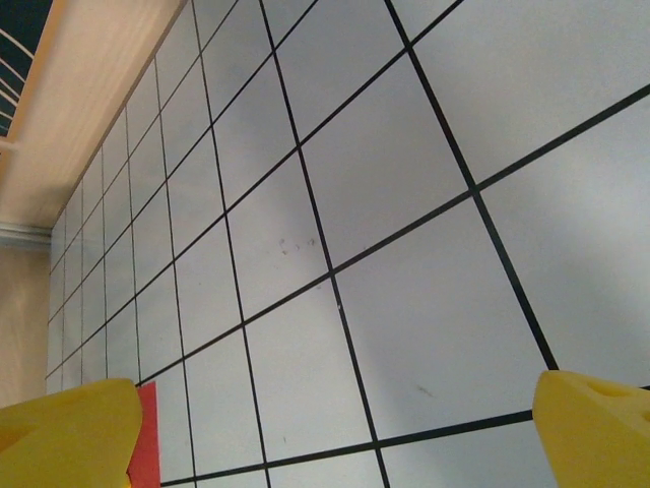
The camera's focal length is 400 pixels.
Of point [441, 188] and point [525, 160], the camera is farther from point [441, 188].
The vector from point [525, 160] to point [210, 156] has a length of 28.9 centimeters.
The camera's distance to point [150, 127] comes out to 50.2 centimeters.
The nearer to the camera, of point [619, 282] and point [19, 192], is point [619, 282].
Relative to the camera, point [325, 75] sits at a depth of 28.0 centimeters.
The distance from the camera to point [210, 156] is 38.2 centimeters.
The straight-line distance between point [150, 127] and point [441, 188] is 42.5 centimeters.
